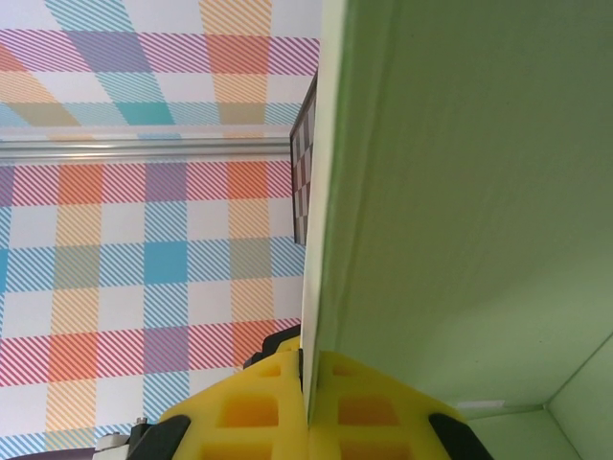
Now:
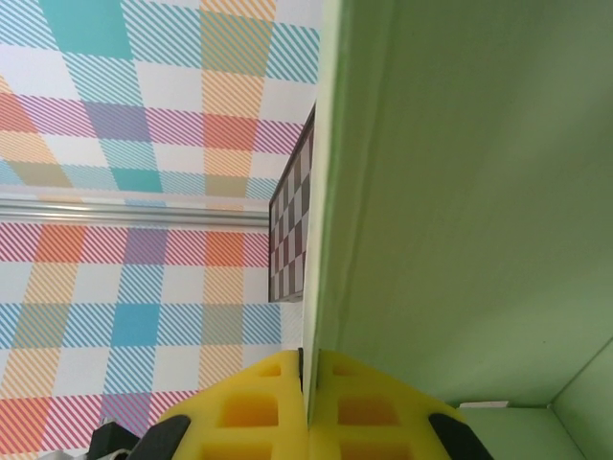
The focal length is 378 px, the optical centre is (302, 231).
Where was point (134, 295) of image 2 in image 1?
[160, 233]
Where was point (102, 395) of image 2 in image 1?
[143, 329]
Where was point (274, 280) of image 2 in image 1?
[299, 222]
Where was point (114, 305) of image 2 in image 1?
[142, 244]
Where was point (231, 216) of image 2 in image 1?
[251, 144]
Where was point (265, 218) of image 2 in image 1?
[288, 145]
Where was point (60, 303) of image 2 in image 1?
[91, 244]
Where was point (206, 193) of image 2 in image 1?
[221, 122]
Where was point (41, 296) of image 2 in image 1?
[71, 239]
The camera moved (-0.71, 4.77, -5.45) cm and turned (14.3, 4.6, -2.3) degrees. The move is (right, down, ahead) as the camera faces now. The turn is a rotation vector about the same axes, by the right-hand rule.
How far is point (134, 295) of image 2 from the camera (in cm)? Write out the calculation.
Match in image 1: (160, 233)
Lens distortion: small
Corrected for the turn = (160, 233) rotated by (-14.3, -4.6, 2.3) degrees = (117, 324)
Disparity in y = 324 - 295 = 29 px
Pixels from centre = 324 - 231 = 93 px
Depth = (focal length * move down - pixels from centre * move ahead) / disparity = (378 * 4.77 - 93 * (-5.45)) / 29 = (1803.06 - (-506.85)) / 29 = 2309.91 / 29 = 79.7 cm
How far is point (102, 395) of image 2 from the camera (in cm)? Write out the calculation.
Match in image 1: (143, 329)
Lens distortion: small
Corrected for the turn = (143, 329) rotated by (-14.3, -4.6, 2.3) degrees = (80, 437)
Disparity in y = 437 - 395 = 42 px
Pixels from centre = 437 - 231 = 206 px
Depth = (focal length * move down - pixels from centre * move ahead) / disparity = (378 * 4.77 - 206 * (-5.45)) / 42 = (1803.06 - (-1122.7)) / 42 = 2925.76 / 42 = 69.7 cm
